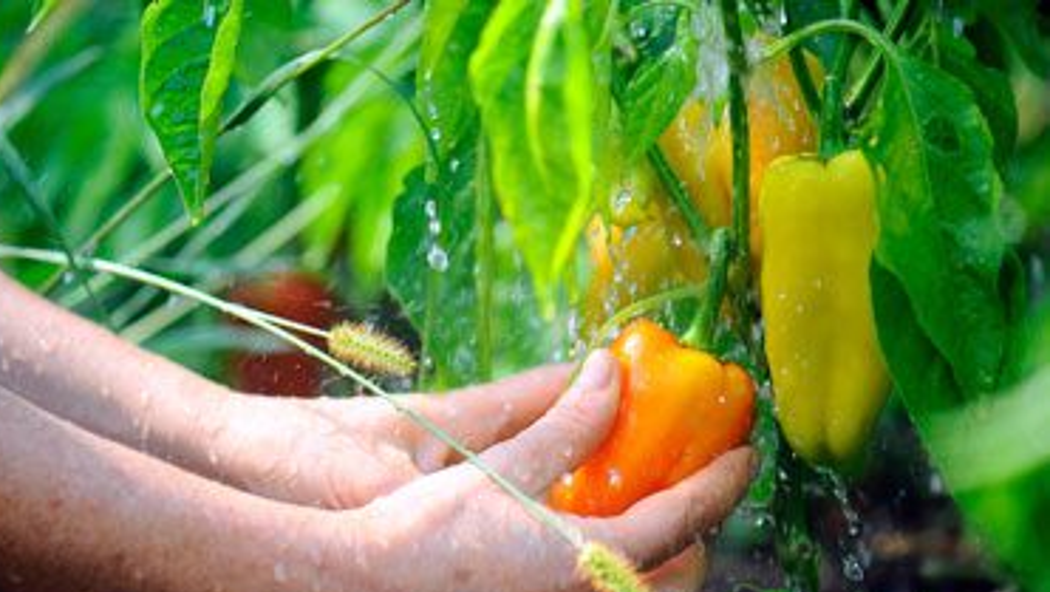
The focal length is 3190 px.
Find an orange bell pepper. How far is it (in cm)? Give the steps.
Pixel: (660, 423)
Endpoints: (578, 514), (714, 358)
Apparent span = sqrt((714 - 578)**2 + (514 - 358)**2) = 207 px
True span ~ 6.9 cm
Distance = focal length * true span / apparent span = 3190 * 6.9 / 207 = 106.3 cm
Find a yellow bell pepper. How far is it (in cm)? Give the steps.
Pixel: (822, 304)
Endpoints: (813, 157), (833, 465)
Apparent span = sqrt((833 - 813)**2 + (465 - 157)**2) = 309 px
True span ~ 10.4 cm
Distance = focal length * true span / apparent span = 3190 * 10.4 / 309 = 107.4 cm
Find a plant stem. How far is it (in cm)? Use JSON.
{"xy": [309, 349], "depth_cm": 107.2}
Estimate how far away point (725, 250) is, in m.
1.078
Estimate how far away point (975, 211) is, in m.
1.008
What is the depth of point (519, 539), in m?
1.013
